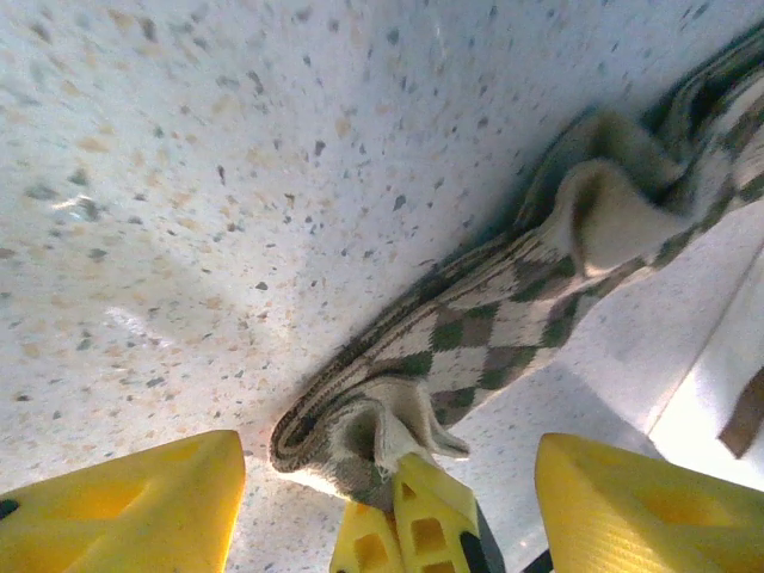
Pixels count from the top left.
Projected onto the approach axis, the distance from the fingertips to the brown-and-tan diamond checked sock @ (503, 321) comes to 6.6 centimeters.
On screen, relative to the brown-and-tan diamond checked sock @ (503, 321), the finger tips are lower.
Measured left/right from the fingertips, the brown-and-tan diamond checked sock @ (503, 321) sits 3.8 centimeters to the right.
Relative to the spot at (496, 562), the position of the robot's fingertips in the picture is higher.
